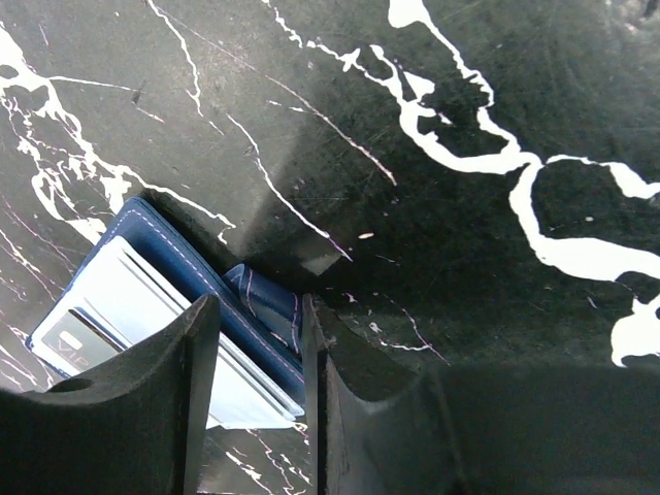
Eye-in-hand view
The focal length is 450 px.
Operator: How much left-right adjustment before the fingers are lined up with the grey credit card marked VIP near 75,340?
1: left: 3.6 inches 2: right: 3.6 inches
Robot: 1
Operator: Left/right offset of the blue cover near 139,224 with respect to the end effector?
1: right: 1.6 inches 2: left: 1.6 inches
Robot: 2
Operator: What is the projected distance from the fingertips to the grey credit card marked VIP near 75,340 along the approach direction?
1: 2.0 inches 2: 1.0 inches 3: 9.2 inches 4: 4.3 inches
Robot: 2
